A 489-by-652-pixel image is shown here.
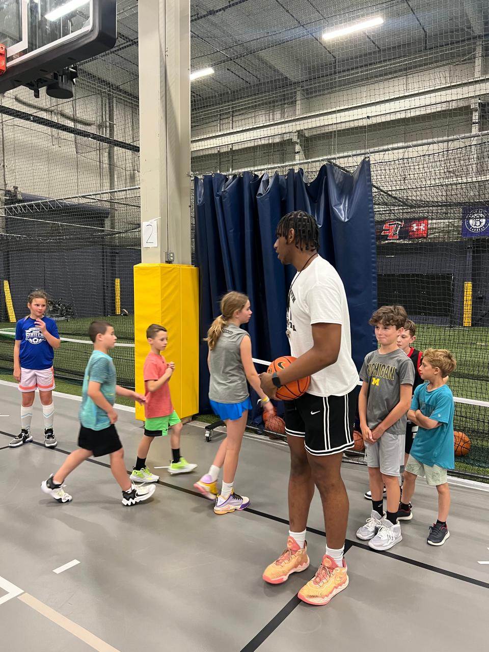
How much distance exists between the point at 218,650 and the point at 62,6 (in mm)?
3913

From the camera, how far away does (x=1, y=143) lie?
1267cm

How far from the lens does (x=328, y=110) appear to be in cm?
1096

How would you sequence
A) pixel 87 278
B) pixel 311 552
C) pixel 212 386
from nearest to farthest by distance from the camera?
pixel 311 552, pixel 212 386, pixel 87 278

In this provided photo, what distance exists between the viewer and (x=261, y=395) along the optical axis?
247 centimetres

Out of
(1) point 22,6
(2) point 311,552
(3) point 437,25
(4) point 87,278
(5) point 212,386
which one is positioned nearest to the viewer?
(2) point 311,552

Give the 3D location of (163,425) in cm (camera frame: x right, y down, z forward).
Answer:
(-56, 69, 301)

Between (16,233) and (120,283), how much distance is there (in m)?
3.93

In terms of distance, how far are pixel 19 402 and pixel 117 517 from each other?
3146 millimetres

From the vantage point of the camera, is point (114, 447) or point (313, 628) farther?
point (114, 447)

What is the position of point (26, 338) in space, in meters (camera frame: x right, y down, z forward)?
(-1.81, 0.10, 3.63)

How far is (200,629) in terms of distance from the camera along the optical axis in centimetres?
175

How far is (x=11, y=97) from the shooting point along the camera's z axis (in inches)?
482

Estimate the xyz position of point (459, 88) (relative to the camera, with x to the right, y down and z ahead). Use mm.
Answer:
(4844, -5337, 9844)

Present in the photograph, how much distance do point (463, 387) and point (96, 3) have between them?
6030mm

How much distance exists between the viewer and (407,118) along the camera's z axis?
10.5m

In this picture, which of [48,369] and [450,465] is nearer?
[450,465]

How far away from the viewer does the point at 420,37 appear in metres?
9.33

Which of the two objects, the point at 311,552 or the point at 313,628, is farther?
the point at 311,552

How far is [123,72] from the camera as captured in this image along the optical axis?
38.9 ft

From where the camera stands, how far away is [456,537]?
242 centimetres

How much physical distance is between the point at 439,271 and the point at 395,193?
4991 millimetres

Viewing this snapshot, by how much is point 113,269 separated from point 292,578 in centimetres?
1544
